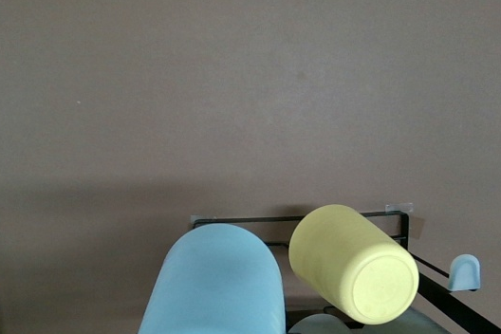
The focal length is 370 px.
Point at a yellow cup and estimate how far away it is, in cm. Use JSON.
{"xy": [343, 256], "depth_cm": 24.2}
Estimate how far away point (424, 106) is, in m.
0.379
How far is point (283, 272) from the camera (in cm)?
40.6
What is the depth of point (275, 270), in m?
0.186
